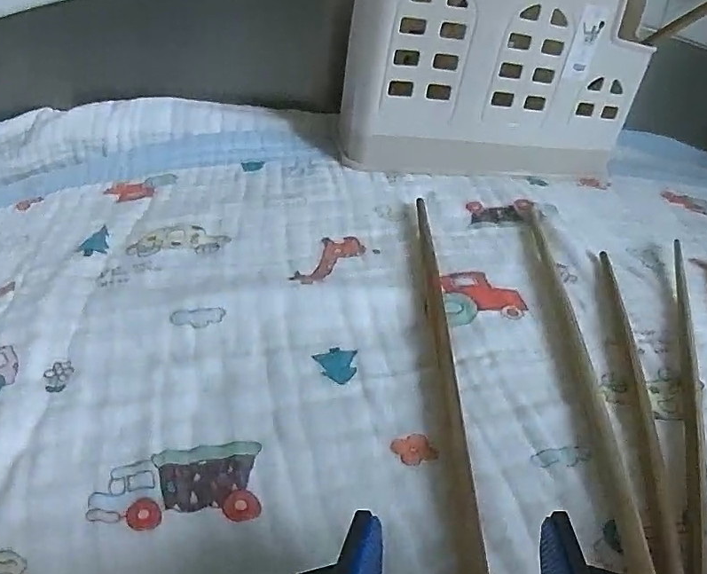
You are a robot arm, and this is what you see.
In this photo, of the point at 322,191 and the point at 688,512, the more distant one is the point at 322,191.
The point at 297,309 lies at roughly 218 mm from the camera.
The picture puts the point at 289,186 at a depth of 305 mm.
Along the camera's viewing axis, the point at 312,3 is 346 mm out.
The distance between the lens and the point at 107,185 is 307 mm.
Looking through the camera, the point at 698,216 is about 335 mm away.
